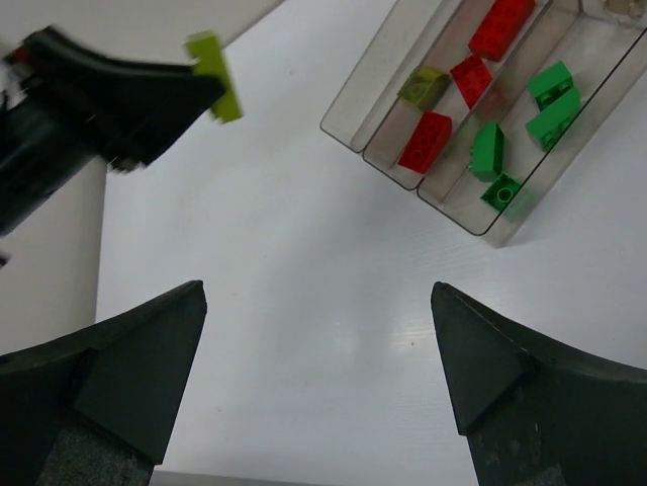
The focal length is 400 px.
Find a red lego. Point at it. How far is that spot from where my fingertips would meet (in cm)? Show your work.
Where the fingertips would meet: at (316, 291), depth: about 14.9 cm
Red lego: at (432, 134), depth: about 40.7 cm
Ahead = object depth - fingertip depth = 40.7 - 14.9 = 25.8 cm
Right of the fingertips: about 10.8 cm
Down from the fingertips: about -12.8 cm
Total distance = sqrt(ahead^2 + right^2 + down^2) = sqrt(25.8^2 + 10.8^2 + (-12.8)^2) = 30.8 cm
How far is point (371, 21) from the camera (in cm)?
52.0
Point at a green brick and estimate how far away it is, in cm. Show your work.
Pixel: (549, 126)
Opposite edges: (549, 106), (566, 128)
Span in the image = sqrt((566 - 549)^2 + (128 - 106)^2) = 28 px
Real span: about 2.3 cm
Distance from the camera = focal length * real span / span in the image = 400 * 2.3 / 28 = 32.9 cm
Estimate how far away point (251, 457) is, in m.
0.50
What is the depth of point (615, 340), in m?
0.30
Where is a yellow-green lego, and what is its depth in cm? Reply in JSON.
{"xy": [203, 46], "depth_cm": 29.2}
